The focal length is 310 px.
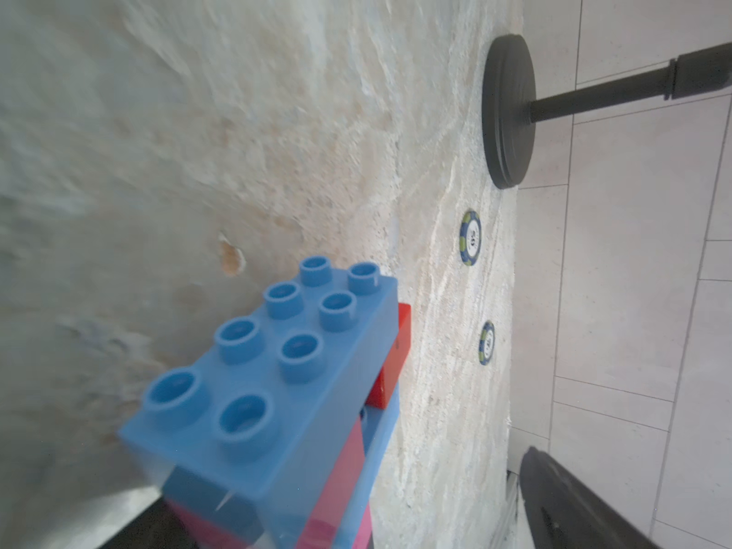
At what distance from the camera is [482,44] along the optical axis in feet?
0.737

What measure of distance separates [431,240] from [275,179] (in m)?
0.111

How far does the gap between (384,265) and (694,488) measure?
0.489 m

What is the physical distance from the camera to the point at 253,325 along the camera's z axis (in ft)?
0.254

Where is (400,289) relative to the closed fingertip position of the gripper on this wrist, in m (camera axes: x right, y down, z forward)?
(0.014, -0.046, 0.070)

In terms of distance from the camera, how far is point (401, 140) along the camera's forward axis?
0.150 meters

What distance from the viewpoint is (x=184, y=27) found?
78 millimetres

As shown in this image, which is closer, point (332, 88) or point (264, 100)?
point (264, 100)

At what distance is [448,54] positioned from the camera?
0.601 feet

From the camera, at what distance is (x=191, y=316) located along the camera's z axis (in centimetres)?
8.1

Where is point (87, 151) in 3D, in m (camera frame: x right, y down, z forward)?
(-0.056, -0.023, 0.066)

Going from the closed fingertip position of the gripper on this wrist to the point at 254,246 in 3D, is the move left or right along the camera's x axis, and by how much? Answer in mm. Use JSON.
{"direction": "left", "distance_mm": 38}

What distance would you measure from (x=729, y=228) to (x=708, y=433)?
21.7 centimetres

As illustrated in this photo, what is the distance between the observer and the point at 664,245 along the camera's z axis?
13.66 inches

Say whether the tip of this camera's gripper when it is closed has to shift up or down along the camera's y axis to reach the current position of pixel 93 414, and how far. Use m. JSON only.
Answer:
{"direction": "up", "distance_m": 0.027}

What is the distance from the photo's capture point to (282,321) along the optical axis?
0.083 meters

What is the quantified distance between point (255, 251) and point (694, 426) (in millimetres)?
514

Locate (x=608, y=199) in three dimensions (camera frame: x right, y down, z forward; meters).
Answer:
(0.304, -0.087, 0.374)

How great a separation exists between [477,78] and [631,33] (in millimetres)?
276

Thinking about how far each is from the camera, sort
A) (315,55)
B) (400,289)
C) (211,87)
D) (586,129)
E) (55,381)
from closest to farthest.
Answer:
(55,381), (211,87), (315,55), (400,289), (586,129)

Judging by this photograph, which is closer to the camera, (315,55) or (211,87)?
(211,87)

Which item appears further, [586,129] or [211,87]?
[586,129]

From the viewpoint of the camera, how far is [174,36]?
7.6cm

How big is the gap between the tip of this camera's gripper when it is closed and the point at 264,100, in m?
0.107

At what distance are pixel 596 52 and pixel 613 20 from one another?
3.0 centimetres

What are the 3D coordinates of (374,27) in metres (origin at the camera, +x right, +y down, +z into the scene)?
(0.004, -0.094, 0.129)

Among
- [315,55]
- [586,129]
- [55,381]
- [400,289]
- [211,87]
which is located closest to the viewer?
[55,381]
